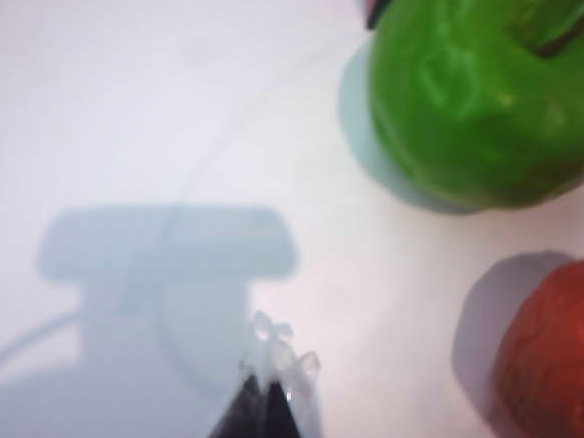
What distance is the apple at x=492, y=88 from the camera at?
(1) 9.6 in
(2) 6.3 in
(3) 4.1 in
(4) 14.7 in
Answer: (3)
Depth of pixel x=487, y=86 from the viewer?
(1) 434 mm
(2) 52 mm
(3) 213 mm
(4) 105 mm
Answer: (4)
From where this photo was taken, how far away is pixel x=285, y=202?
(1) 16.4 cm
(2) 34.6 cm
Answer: (1)
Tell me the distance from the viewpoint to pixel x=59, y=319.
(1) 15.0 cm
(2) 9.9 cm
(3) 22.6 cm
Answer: (1)
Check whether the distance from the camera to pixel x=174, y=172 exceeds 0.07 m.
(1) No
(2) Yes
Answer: (2)
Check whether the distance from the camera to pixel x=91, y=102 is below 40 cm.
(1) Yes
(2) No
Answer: (1)
